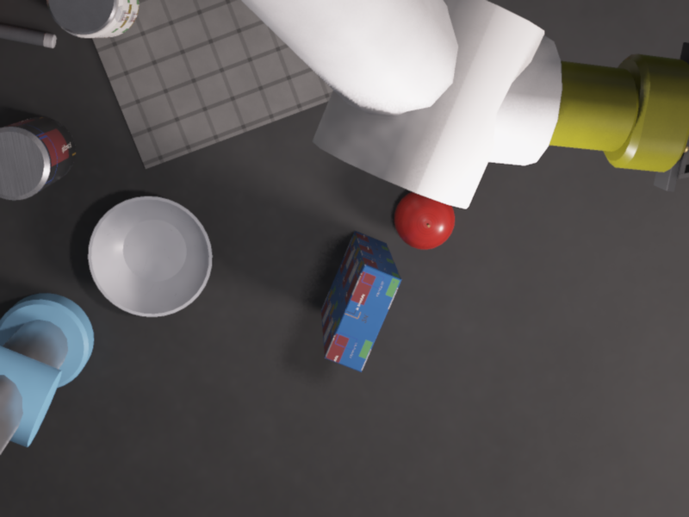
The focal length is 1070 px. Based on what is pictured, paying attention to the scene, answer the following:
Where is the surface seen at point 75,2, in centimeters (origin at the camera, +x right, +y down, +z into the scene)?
(-23.2, -22.1, 92.6)

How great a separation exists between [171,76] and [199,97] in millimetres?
34

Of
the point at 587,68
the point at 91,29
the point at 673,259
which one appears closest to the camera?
the point at 587,68

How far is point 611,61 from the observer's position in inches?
42.52

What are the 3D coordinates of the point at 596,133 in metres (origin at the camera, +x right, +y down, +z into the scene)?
(0.155, -0.077, 0.660)

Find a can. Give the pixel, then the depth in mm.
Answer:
(34, 156), 955 mm

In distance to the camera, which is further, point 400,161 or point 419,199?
point 419,199

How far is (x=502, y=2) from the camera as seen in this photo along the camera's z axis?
1063 millimetres

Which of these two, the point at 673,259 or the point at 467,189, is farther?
the point at 673,259

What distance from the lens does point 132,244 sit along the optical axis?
3.589ft

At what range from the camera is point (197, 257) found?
1.09 m

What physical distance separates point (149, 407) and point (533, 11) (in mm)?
568

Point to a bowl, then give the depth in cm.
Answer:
[150, 256], 109.7 cm

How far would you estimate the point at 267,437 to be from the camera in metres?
1.15

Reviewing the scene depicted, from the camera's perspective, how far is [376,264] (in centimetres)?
96.8

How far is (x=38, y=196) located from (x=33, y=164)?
0.13 m

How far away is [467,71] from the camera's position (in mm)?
602

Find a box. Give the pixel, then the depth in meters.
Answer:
[358,301], 0.946 meters

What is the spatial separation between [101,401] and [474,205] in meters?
0.44

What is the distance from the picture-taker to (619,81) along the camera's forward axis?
65.9cm
